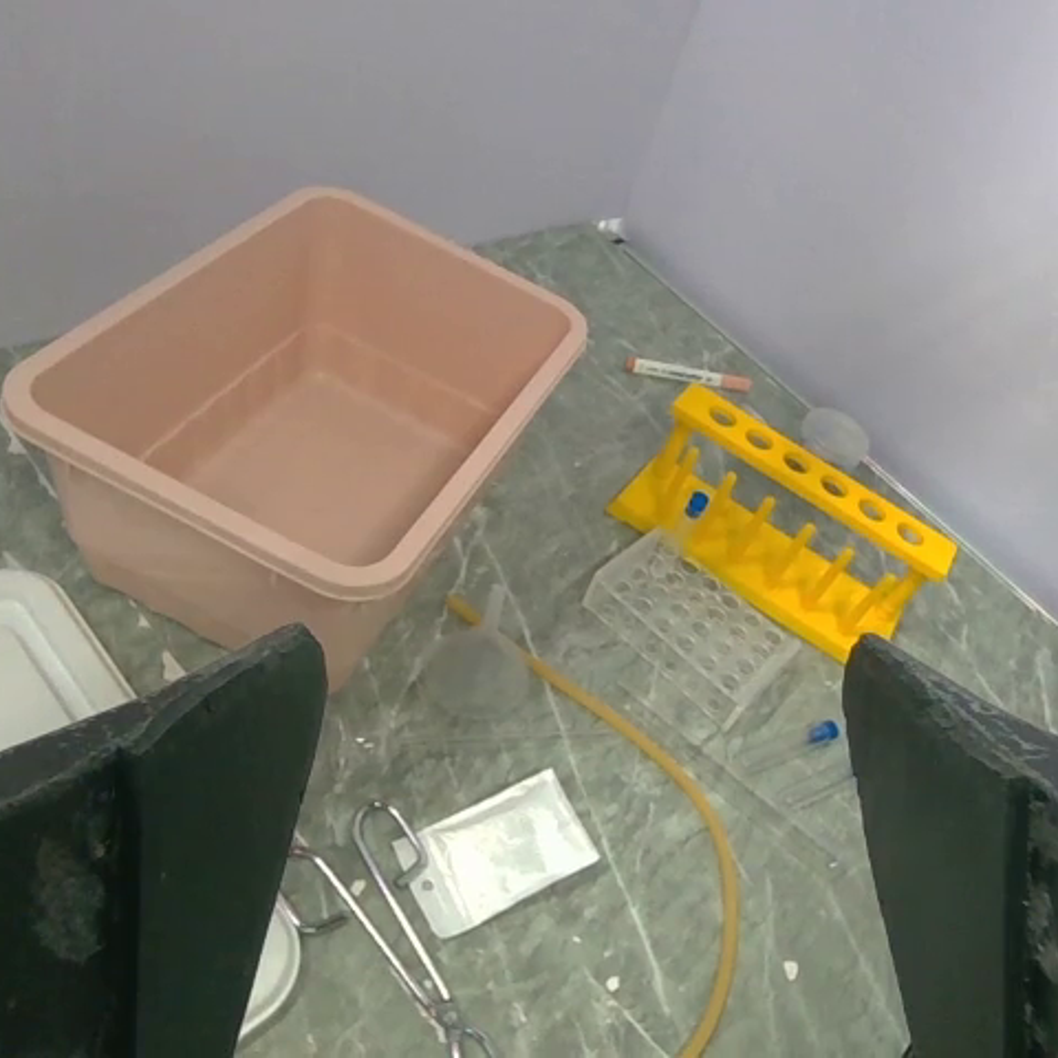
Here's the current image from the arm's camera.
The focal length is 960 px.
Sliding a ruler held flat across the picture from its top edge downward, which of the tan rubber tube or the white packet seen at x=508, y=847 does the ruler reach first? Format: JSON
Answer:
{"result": "the tan rubber tube"}
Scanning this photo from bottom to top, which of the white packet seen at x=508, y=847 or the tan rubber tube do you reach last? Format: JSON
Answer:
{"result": "the tan rubber tube"}
